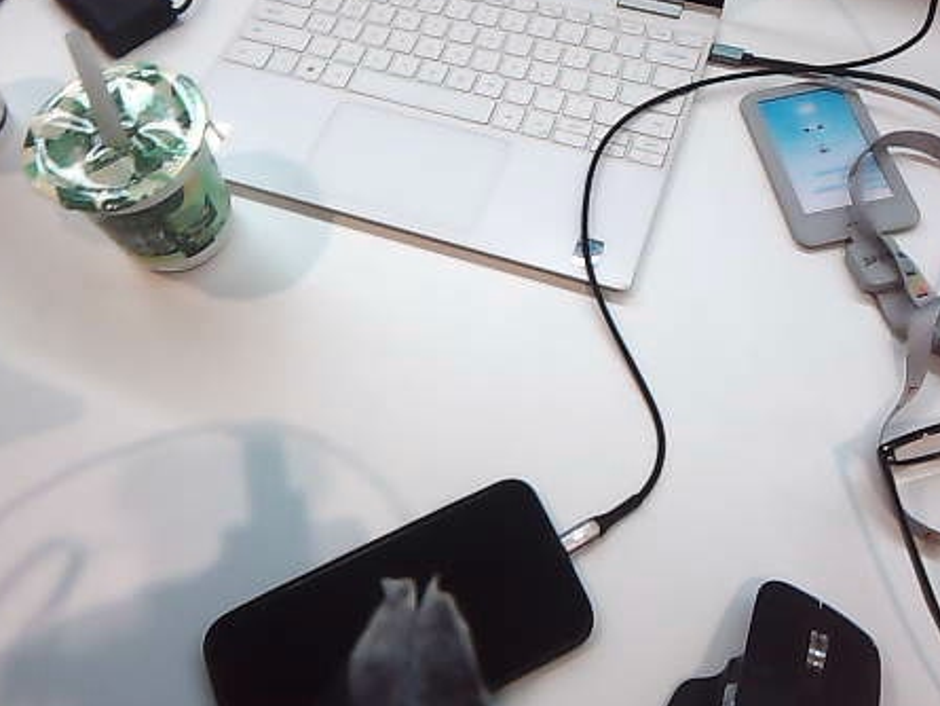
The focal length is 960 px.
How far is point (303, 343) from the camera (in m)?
0.518
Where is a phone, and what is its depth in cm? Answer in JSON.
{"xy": [279, 649], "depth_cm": 42.7}
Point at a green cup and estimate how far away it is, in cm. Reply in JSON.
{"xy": [153, 191], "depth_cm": 46.2}
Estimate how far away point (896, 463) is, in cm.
45.1
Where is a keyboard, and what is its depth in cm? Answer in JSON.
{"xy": [514, 64], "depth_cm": 60.2}
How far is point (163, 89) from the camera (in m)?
0.495
